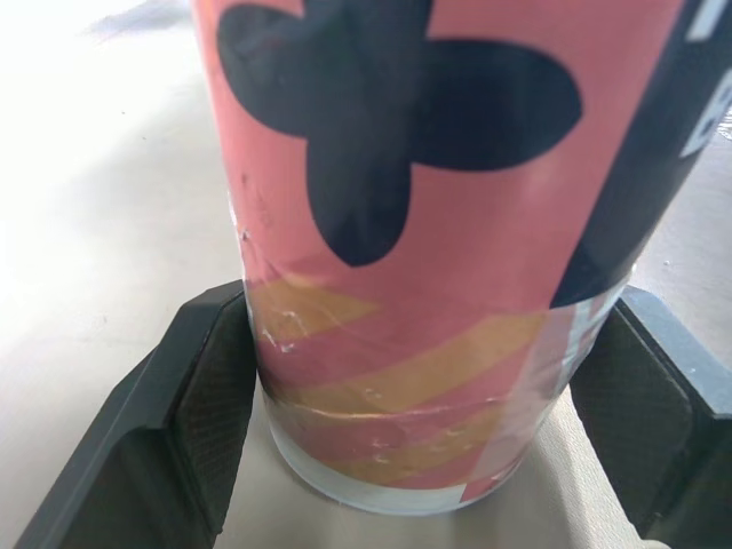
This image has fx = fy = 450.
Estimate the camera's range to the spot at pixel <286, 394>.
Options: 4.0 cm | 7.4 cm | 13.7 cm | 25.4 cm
7.4 cm
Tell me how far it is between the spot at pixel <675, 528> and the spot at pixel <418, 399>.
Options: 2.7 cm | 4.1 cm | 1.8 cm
4.1 cm
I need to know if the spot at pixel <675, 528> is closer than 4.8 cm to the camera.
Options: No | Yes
No
